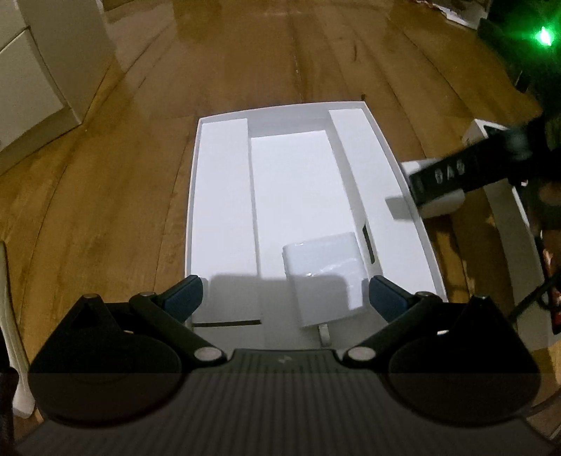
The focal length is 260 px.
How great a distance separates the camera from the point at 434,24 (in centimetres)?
58.7

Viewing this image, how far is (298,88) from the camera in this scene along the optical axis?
29.7cm

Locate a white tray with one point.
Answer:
(224, 196)

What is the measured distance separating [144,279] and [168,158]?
12.2cm

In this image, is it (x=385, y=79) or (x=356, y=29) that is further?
(x=356, y=29)

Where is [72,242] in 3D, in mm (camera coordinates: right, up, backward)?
(-201, -13, -189)

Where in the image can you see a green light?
(543,35)

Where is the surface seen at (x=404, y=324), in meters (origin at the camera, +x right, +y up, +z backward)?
(0.039, -0.031, -0.077)

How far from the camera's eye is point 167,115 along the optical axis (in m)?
0.269

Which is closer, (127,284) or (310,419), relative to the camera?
(310,419)

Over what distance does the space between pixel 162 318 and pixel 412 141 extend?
0.934 feet

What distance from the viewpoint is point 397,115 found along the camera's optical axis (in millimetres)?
280

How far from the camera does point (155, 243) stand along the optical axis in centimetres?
19.3

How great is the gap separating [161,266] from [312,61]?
1.128 ft

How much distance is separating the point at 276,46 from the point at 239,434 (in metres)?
0.470

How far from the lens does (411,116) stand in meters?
0.282

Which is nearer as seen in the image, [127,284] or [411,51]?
[127,284]

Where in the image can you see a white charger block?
(326,277)

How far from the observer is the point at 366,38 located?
0.413 metres

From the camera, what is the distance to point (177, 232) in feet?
0.652
